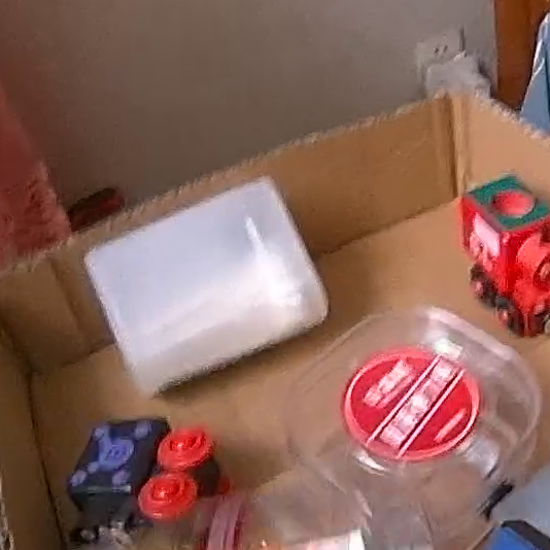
Set the gripper width for the white container at [214, 283]: how wide is it? 83 mm.
